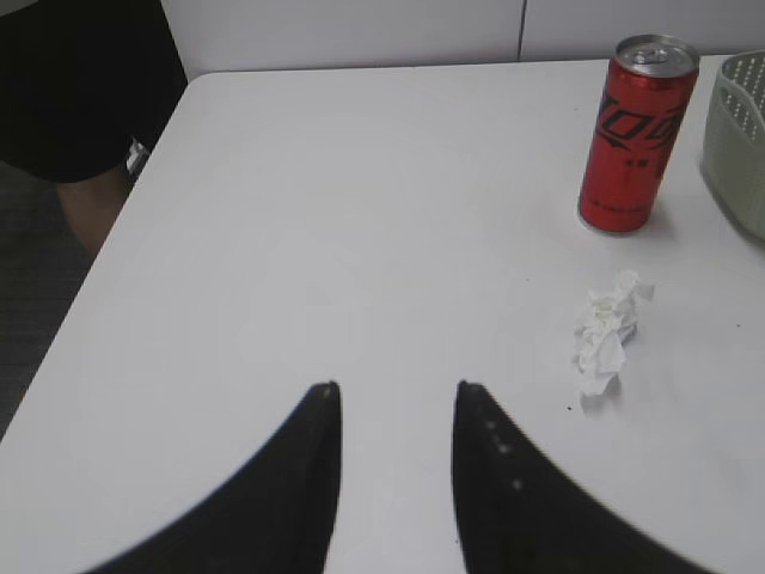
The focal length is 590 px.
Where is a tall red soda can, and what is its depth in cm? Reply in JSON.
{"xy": [634, 133], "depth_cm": 40.2}
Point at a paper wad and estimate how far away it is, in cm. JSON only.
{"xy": [609, 331], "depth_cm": 37.6}
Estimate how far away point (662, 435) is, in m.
0.349
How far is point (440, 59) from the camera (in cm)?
66.9
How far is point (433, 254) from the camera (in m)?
0.465
